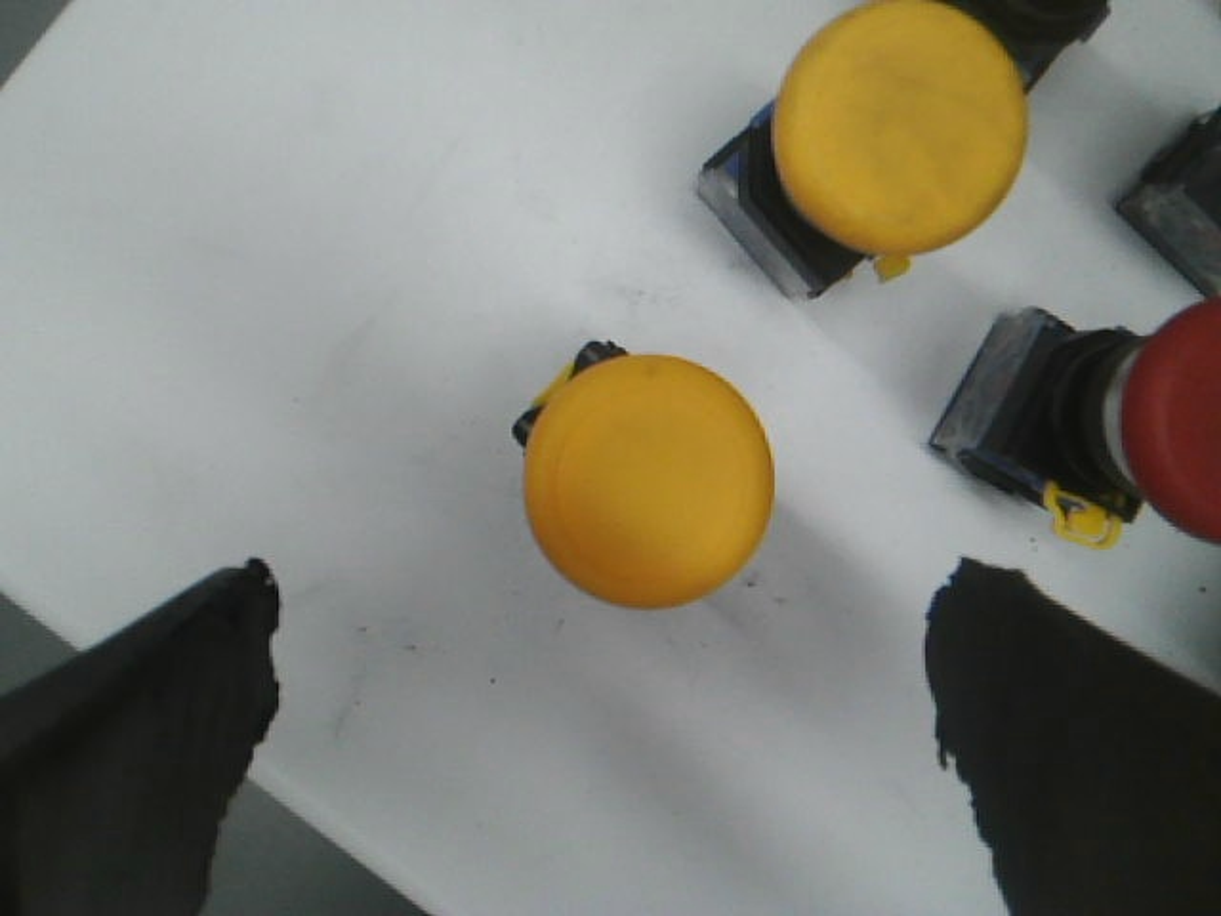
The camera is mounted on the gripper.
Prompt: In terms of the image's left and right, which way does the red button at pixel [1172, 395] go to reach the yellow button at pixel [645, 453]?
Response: left

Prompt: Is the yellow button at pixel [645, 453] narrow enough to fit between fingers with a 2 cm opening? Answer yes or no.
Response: no

